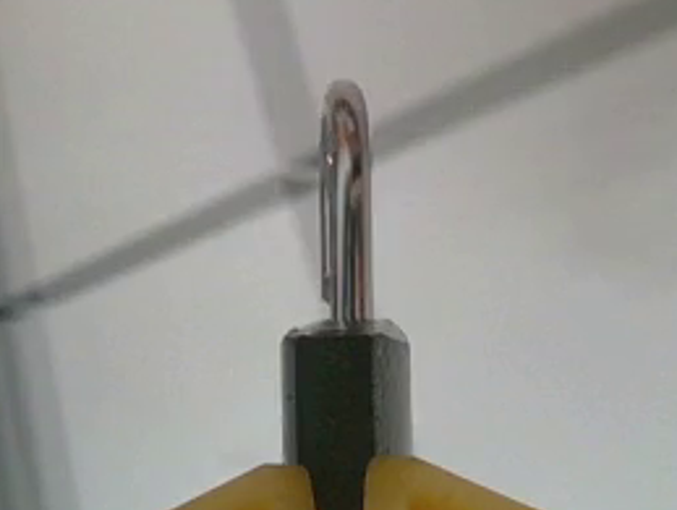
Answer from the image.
Measured from the camera, point <69, 116> is 286 mm away.
Seen from the camera, of the padlock at <346, 398> and point <419, 323> the further one is point <419, 323>.
By my estimate, point <278, 32> is 253 mm from the camera.
Point <176, 14> is more remote from the camera than point <477, 155> by 43 mm.
From the lens, point <657, 30> is about 207 mm away.
The 3D distance between the padlock at <346, 398> and point <477, 155> comes to 139 mm.
